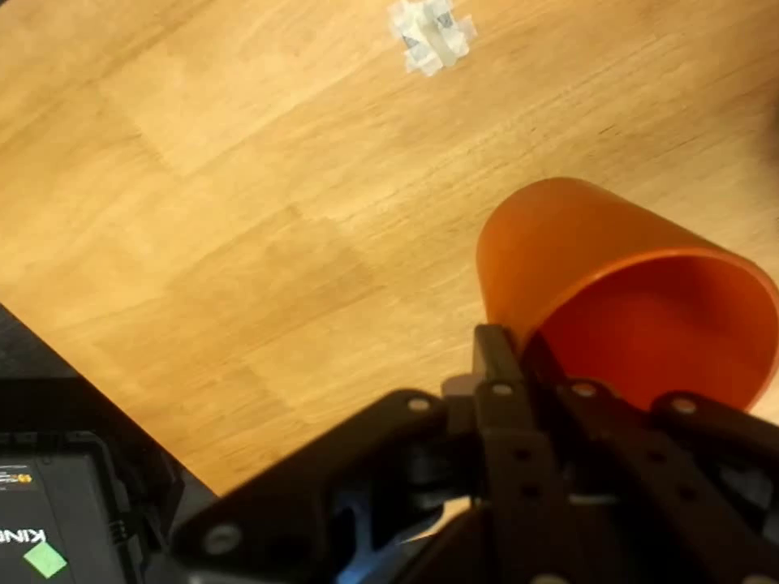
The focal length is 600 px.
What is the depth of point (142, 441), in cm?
151.3
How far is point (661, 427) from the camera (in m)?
0.117
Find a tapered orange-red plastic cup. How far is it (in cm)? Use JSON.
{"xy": [652, 309], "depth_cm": 21.0}
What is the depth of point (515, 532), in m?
0.078
